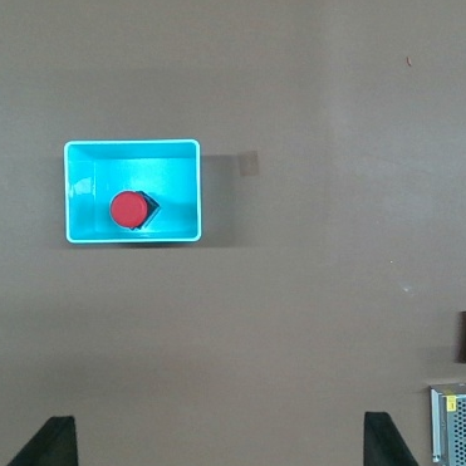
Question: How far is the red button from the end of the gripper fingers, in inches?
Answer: approx. 14.9 inches

